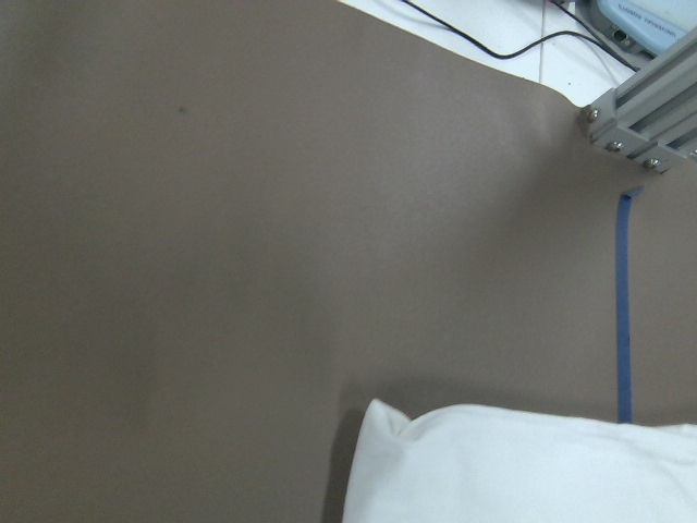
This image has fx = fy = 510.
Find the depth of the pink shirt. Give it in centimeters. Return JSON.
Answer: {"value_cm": null}
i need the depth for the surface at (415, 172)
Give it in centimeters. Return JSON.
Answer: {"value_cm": 28.4}
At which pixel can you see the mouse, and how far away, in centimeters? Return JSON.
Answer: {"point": null, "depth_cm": null}
